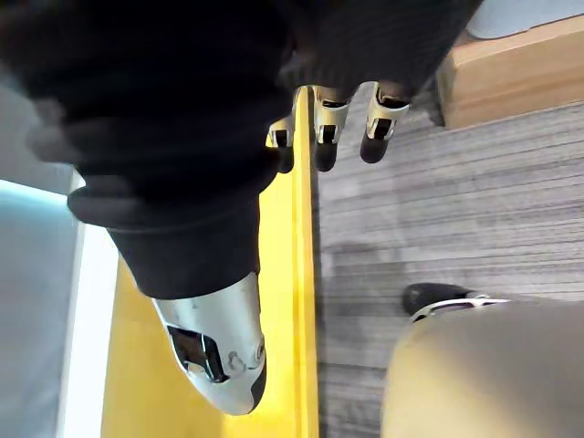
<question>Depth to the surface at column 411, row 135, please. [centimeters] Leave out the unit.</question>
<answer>63.0</answer>
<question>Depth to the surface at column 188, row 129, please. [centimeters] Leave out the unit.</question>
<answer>4.6</answer>
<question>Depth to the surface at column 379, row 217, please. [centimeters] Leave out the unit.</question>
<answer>62.3</answer>
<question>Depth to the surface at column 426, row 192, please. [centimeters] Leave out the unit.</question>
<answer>59.3</answer>
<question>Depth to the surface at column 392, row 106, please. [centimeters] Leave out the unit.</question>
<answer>14.6</answer>
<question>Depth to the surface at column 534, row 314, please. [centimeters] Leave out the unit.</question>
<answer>13.1</answer>
